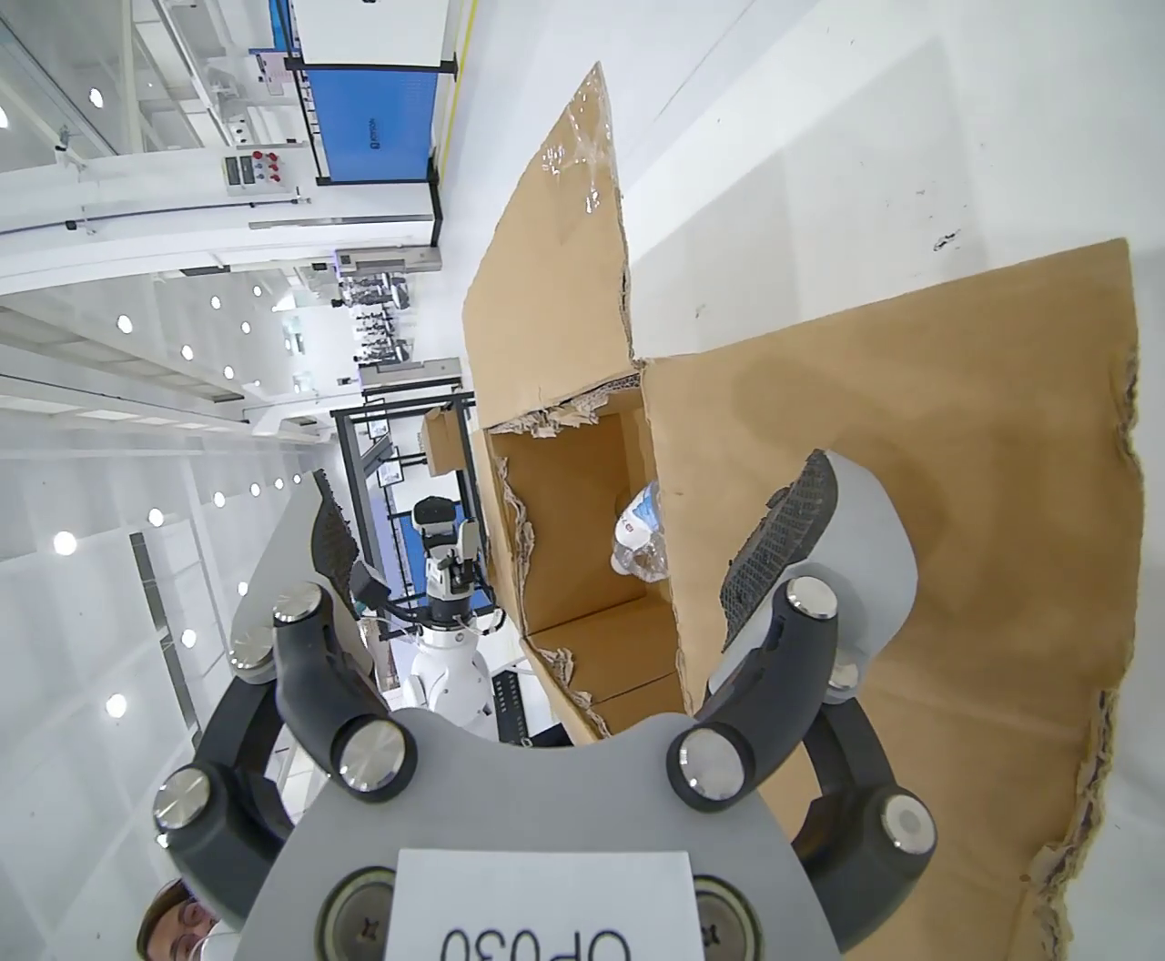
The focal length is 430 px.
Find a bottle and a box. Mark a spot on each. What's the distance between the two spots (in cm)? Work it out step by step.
Bottle: at (637, 545), depth ≈ 42.0 cm
Box: at (442, 445), depth ≈ 147.7 cm
Difference in the image plane ≈ 48.5 cm
Depth difference = 147.7 − 42.0 = 105.7 cm
Total distance = √(difference in the image plane² + depth difference²) = √(48.5² + 105.7²) = 116.3 cm
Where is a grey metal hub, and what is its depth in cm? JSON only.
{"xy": [184, 795], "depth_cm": 6.0}
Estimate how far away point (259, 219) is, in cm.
332.8
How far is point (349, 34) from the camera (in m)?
2.56
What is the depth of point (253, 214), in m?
3.30
